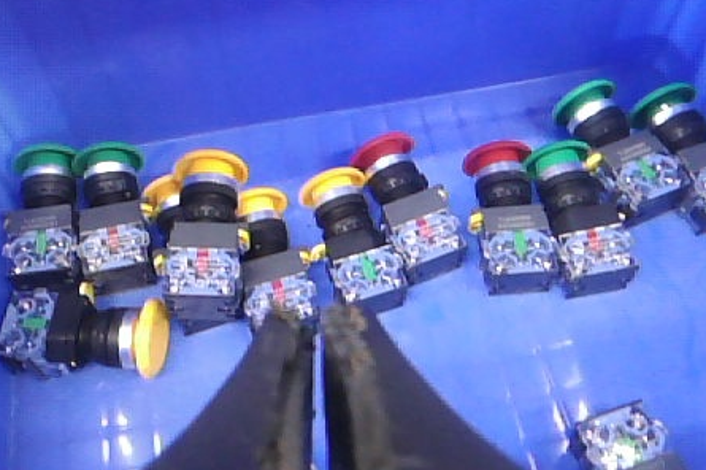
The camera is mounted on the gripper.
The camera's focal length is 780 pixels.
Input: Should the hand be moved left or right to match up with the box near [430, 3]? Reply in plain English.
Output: To reach the box near [430, 3], the hand has to go right.
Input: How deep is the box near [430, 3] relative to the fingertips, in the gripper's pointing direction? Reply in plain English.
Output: The remaining forward travel before the fingers are even with the box near [430, 3] is 31.9 cm.
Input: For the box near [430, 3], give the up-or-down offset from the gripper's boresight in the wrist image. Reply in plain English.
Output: Looking through the wrist camera, the vertical separation between the gripper's forward line and the box near [430, 3] is 1.7 cm up.
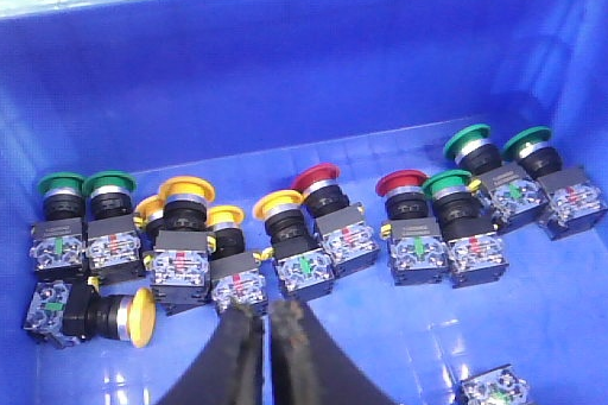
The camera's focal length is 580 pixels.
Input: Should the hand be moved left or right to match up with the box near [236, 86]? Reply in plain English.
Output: To reach the box near [236, 86], the hand has to go left.
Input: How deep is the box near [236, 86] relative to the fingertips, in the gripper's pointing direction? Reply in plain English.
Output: The remaining forward travel before the fingers are even with the box near [236, 86] is 30.9 cm.
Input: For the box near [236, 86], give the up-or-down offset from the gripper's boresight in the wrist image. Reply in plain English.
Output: Looking through the wrist camera, the vertical separation between the gripper's forward line and the box near [236, 86] is 1.0 cm up.
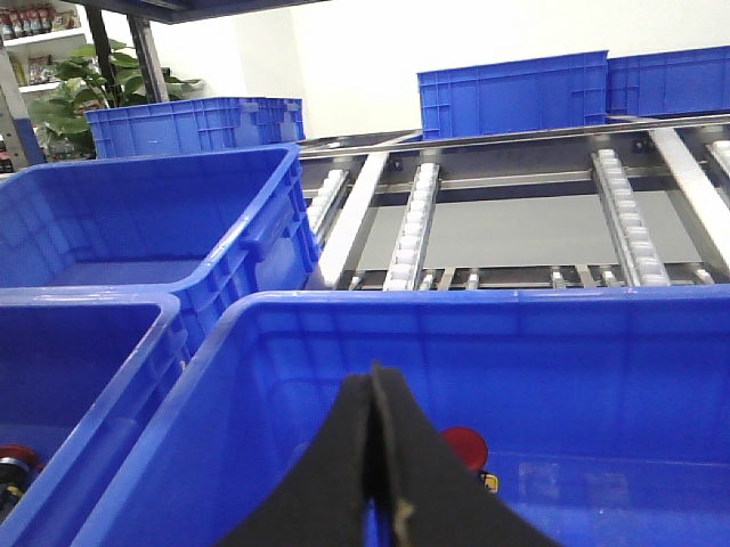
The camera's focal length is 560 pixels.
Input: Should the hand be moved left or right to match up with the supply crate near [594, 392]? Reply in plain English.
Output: To reach the supply crate near [594, 392], the hand has to go right.
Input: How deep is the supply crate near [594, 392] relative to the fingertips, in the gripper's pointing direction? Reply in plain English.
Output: The remaining forward travel before the fingers are even with the supply crate near [594, 392] is 24.2 cm.
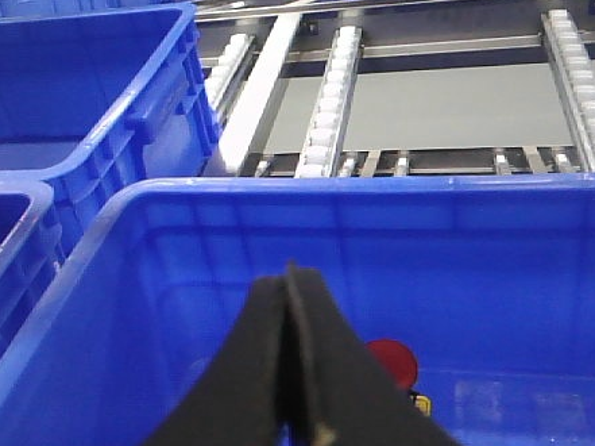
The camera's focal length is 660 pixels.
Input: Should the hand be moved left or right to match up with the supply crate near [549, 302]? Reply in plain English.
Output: To reach the supply crate near [549, 302], the hand has to go right.
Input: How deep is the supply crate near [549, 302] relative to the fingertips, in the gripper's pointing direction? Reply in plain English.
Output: The remaining forward travel before the fingers are even with the supply crate near [549, 302] is 24.2 cm.
